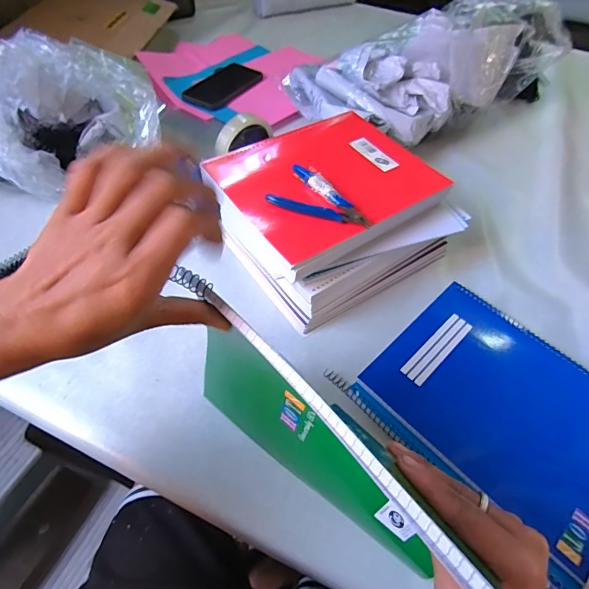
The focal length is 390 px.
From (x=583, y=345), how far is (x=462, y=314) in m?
0.15

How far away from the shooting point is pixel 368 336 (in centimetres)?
45.9

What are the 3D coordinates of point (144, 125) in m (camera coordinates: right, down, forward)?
(-0.182, -0.206, 0.470)

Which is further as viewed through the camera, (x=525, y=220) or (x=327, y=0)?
(x=327, y=0)

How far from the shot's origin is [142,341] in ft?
1.44

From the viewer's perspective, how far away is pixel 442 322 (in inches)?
18.36

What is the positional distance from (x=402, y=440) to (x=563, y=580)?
0.16 m

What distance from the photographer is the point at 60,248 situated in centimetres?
19.6

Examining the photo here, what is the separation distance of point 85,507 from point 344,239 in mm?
870

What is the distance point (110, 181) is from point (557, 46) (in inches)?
32.74

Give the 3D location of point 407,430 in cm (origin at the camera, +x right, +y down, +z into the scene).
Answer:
(11.5, 13.8, 39.2)

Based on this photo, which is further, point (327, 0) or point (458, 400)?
point (327, 0)

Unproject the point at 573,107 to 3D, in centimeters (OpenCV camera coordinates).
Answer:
(57.6, -38.7, 79.9)

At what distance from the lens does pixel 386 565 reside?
1.043 feet

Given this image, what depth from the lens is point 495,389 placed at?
41.7 cm

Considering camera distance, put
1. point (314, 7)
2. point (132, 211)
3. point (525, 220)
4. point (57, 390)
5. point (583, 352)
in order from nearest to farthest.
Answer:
point (132, 211)
point (57, 390)
point (583, 352)
point (525, 220)
point (314, 7)

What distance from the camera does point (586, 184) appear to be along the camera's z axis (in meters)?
0.66

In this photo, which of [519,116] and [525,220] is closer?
[525,220]

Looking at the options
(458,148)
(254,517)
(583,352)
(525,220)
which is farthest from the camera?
(458,148)

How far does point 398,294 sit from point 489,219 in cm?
22.7

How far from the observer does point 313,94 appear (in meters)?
0.65

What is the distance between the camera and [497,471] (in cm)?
37.2

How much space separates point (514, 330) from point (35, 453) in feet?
2.81
